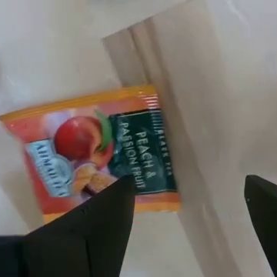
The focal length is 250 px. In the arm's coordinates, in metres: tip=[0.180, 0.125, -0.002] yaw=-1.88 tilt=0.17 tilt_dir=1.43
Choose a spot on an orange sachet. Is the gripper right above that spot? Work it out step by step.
Orange sachet: pixel (94, 148)
Spot straight below the gripper: (192, 172)
Gap right in the image ≈ -0.044 m
Gap up in the image ≈ 0.011 m
Image right, in the arm's axes = (cos(yaw), sin(yaw)) = (cos(-1.88), sin(-1.88)) = (-0.304, -0.953)
Image up, in the arm's axes = (-sin(yaw), cos(yaw)) = (0.953, -0.304)
Move = gap right × image right + gap up × image up = -0.044 × (-0.304, -0.953) + 0.011 × (0.953, -0.304) = (0.024, 0.039) m
Target = tip + move = (0.180, 0.125) + (0.024, 0.039) = (0.204, 0.164) m
Length of the move = √(0.024² + 0.039²) = 0.046 m
Lined up (within 0.02 m)? 0.046 ≥ 0.02, so no
